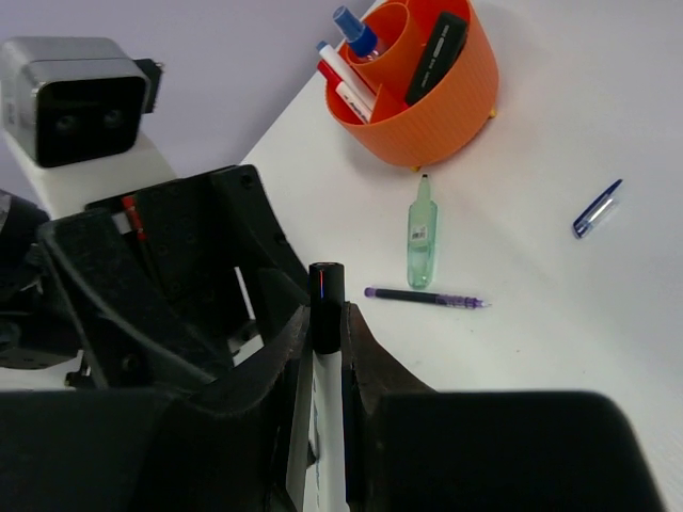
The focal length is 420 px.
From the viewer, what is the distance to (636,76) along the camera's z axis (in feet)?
1.075

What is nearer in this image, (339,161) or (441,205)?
(441,205)

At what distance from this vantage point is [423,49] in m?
0.342

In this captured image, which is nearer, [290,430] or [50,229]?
[290,430]

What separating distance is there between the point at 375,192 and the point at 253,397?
15.50 inches

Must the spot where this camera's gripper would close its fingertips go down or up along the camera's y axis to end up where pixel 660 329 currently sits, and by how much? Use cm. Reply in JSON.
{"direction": "down", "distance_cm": 2.5}

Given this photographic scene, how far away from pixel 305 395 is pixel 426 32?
331 mm

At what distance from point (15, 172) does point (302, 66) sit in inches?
16.02

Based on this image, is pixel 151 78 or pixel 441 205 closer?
pixel 151 78

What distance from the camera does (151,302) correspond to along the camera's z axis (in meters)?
0.147

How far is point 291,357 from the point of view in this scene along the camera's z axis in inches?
3.75

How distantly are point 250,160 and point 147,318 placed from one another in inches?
20.21

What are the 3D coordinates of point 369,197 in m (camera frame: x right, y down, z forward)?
(0.028, -0.066, 0.453)

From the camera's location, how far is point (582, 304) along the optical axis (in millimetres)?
296

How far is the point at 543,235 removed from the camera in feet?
1.076

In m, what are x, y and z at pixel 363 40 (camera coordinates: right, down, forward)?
(0.016, -0.177, 0.338)

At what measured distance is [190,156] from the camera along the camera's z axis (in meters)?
0.628

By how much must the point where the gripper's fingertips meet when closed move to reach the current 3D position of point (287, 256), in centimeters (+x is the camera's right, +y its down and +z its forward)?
(-2.1, -2.0, 5.0)

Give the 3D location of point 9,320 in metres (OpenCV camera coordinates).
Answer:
(-0.177, 0.033, 0.221)

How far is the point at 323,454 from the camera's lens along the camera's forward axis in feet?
0.503

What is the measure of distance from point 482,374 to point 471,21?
271mm

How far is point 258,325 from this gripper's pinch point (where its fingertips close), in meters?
0.073

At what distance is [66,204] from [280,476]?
5.69 inches

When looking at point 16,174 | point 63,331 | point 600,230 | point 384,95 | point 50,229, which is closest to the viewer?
point 50,229

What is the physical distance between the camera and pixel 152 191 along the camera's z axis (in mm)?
173

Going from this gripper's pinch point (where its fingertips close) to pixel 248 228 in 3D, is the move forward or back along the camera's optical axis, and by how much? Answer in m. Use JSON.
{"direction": "forward", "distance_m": 0.043}

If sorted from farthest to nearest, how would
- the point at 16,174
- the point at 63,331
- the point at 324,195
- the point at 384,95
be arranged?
1. the point at 16,174
2. the point at 324,195
3. the point at 384,95
4. the point at 63,331
